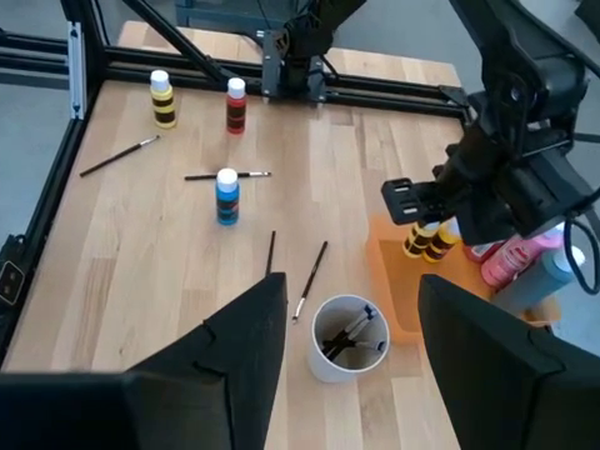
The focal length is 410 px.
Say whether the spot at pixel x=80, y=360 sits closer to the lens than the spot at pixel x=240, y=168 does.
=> yes
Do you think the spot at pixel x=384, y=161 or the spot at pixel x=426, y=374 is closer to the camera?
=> the spot at pixel x=426, y=374
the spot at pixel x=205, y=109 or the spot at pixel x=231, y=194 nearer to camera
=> the spot at pixel x=231, y=194
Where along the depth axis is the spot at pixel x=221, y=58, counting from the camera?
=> ~83.6 cm
